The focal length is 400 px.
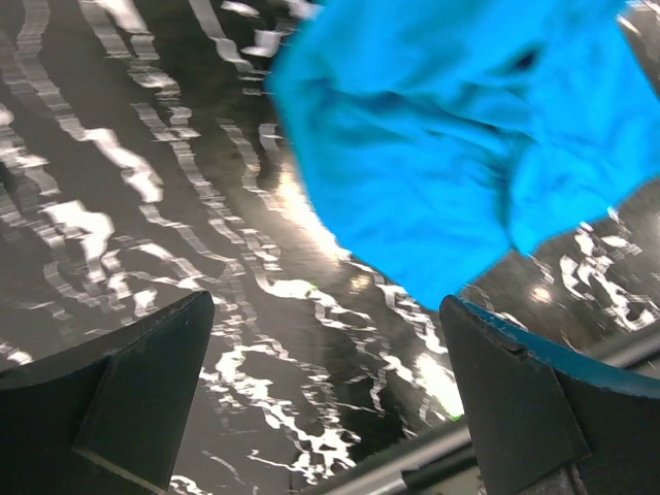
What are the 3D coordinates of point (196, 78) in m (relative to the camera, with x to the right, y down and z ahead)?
(-0.076, -0.096, 0.223)

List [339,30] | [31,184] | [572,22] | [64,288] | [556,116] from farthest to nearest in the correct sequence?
[64,288], [31,184], [556,116], [572,22], [339,30]

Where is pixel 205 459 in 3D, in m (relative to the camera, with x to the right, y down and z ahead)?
(-0.110, 0.182, 0.348)

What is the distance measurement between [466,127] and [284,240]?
0.425 feet

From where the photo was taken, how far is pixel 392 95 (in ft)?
0.703

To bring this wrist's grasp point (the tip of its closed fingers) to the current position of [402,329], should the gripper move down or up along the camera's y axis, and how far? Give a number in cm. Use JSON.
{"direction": "down", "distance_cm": 3.8}

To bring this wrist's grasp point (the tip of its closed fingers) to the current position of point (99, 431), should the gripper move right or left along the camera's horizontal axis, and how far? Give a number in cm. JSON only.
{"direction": "left", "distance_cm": 4.3}

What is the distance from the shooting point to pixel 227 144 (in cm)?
23.9

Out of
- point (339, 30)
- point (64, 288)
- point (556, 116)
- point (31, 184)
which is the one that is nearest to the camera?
point (339, 30)

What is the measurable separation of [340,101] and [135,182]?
0.135 m

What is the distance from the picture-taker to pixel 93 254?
0.266 metres

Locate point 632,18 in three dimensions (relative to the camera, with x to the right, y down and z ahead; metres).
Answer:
(0.162, -0.125, 0.215)

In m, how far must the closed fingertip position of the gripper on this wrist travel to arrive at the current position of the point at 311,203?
0.110

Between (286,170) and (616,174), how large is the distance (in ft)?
0.652

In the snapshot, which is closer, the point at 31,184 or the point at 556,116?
the point at 556,116

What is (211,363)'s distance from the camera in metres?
0.305

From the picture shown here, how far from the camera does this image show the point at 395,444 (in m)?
0.345

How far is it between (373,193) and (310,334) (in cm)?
11.6

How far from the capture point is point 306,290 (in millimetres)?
280

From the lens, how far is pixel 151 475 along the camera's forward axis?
99 millimetres

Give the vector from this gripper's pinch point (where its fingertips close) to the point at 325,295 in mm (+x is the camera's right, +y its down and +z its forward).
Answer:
(-2, 12, 133)

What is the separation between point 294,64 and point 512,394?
0.503 ft

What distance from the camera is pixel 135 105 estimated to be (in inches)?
9.00

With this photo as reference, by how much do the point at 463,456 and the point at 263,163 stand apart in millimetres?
304

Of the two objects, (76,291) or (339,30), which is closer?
(339,30)

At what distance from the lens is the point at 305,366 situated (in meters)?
0.308

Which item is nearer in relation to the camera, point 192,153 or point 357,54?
point 357,54
